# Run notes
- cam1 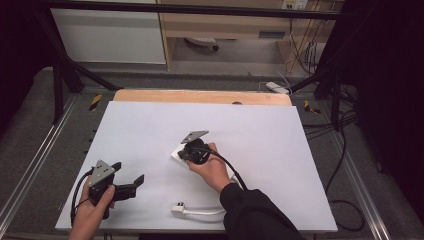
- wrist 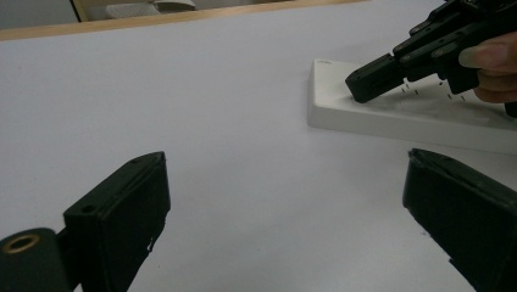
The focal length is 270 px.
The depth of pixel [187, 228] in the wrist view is 16.8 cm.
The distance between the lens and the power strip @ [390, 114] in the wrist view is 22.6 cm.
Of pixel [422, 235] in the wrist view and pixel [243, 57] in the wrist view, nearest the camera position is pixel [422, 235] in the wrist view.
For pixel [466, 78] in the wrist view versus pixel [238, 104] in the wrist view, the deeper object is pixel [238, 104] in the wrist view.
